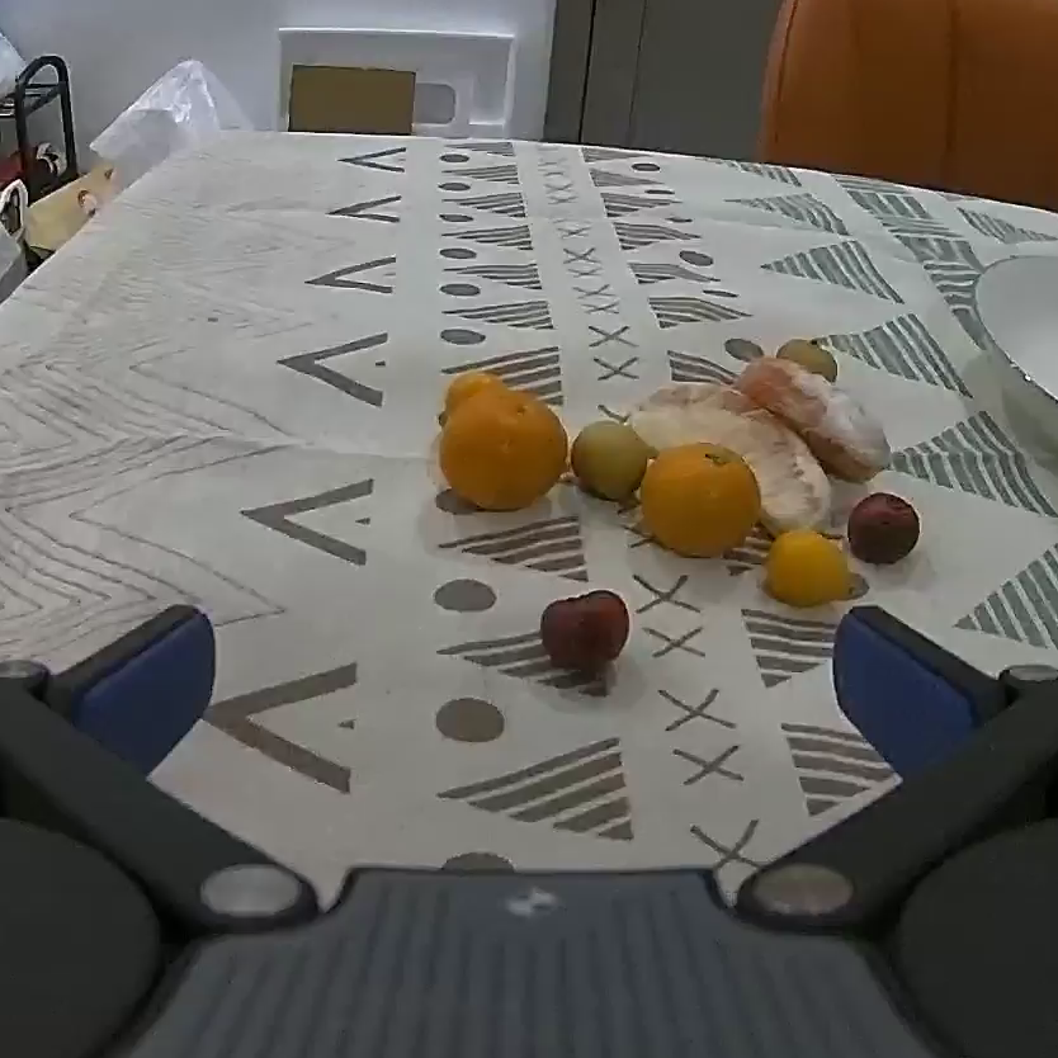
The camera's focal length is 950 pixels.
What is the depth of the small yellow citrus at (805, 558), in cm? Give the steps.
True size ≈ 2.4 cm
Endpoints: (802, 529), (810, 605)
Size in the image = √((810 - 802)² + (605 - 529)²) = 76 px
Distance = focal length · true size / size in the image = 950 · 2.4 / 76 = 30.0 cm
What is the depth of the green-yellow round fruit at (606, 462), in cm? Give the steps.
True size ≈ 2.6 cm
Endpoints: (591, 493), (625, 424)
Size in the image = √((625 - 591)² + (493 - 424)²) = 77 px
Distance = focal length · true size / size in the image = 950 · 2.6 / 77 = 32.1 cm
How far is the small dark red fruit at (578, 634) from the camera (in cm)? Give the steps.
True size ≈ 2.4 cm
Endpoints: (542, 643), (629, 623)
Size in the image = √((629 - 542)² + (643 - 623)²) = 89 px
Distance = focal length · true size / size in the image = 950 · 2.4 / 89 = 25.6 cm
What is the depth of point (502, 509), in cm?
30.7
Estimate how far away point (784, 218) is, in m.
0.531
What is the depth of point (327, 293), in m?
0.416
